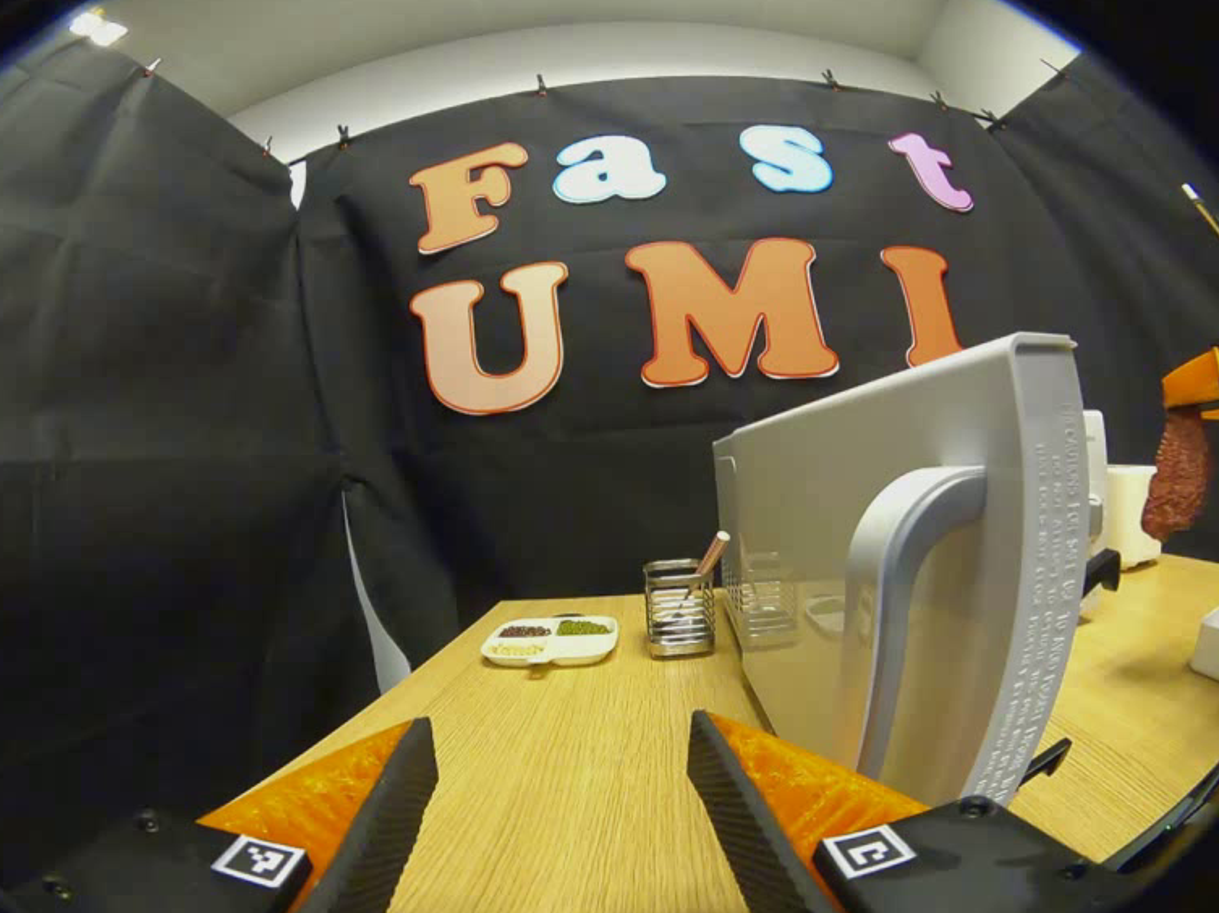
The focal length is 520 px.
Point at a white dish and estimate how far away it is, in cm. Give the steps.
Pixel: (565, 649)
Edge pixels: (482, 643), (617, 638)
Size in the image = sqrt((617 - 482)**2 + (643 - 638)**2) = 135 px
Real size ~ 16.0 cm
Depth = focal length * real size / size in the image = 520 * 16.0 / 135 = 61.6 cm
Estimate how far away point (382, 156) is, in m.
0.94
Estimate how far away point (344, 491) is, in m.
1.01
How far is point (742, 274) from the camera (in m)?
0.78
